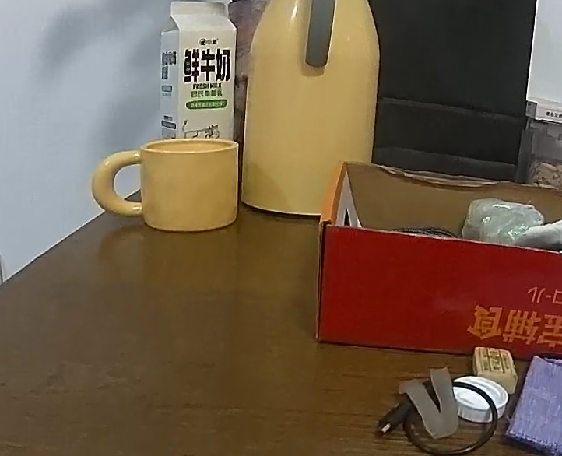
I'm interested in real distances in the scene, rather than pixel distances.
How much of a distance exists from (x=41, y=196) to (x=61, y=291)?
0.586 meters

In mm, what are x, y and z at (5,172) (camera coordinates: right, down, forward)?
(-474, -113, 926)

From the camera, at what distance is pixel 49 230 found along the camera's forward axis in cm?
94.4

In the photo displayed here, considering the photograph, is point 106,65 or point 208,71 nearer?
point 208,71

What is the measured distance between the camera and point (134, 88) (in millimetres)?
861

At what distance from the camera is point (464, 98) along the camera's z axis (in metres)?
0.690

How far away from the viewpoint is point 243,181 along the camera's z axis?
0.644 meters

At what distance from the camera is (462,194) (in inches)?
20.38

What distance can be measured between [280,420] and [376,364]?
76 millimetres

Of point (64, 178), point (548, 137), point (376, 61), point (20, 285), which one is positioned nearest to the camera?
point (20, 285)

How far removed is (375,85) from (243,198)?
0.189m

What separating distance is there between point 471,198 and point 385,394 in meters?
0.287

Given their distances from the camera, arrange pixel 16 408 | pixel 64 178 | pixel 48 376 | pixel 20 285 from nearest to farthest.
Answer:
pixel 16 408 → pixel 48 376 → pixel 20 285 → pixel 64 178

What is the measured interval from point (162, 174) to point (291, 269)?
0.164m

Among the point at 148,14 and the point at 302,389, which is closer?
the point at 302,389

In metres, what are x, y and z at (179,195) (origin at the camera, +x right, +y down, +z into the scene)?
(-0.094, -0.032, 0.535)

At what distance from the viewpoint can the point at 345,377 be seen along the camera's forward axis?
0.299 m

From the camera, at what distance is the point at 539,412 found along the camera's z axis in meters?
0.248

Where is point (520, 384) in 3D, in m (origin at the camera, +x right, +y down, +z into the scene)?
(0.130, 0.082, 0.289)

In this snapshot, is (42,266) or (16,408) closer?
(16,408)

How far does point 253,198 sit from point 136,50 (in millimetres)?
379

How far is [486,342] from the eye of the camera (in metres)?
0.317

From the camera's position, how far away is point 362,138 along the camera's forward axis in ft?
2.001
